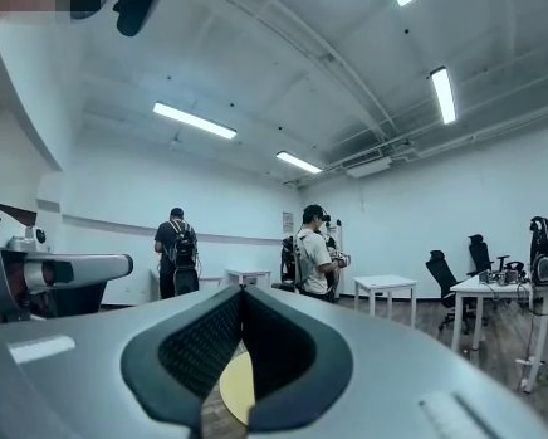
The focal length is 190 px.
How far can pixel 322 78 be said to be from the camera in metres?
2.020

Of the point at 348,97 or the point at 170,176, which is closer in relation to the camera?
the point at 348,97

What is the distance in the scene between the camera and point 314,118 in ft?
9.549

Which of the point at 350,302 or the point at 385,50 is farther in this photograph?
the point at 350,302

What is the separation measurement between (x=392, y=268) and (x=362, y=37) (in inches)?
147.98

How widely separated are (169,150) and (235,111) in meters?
1.449

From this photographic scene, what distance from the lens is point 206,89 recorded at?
6.993 ft

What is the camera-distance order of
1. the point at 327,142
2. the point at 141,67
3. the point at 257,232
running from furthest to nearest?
the point at 257,232 > the point at 327,142 > the point at 141,67

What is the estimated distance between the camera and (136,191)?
2595mm

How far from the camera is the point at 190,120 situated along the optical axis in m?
1.959

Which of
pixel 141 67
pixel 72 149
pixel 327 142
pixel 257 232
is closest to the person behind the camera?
pixel 141 67

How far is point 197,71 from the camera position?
71.34 inches

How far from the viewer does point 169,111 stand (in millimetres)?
1752

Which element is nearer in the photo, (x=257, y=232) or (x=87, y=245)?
(x=87, y=245)

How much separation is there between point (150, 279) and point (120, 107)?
9.392ft

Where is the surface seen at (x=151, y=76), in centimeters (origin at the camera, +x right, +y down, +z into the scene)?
(-154.9, -183.0, 170.8)

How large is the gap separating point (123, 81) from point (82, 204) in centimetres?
194.5

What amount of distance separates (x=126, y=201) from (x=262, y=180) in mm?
2872

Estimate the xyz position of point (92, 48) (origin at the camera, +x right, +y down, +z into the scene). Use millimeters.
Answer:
(-2078, -1951, 1042)

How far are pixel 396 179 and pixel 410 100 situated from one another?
1.498 metres

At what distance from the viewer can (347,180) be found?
421.1 cm

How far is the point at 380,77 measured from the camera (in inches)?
83.58

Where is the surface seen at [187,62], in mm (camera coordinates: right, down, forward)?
(-987, -1865, 1649)
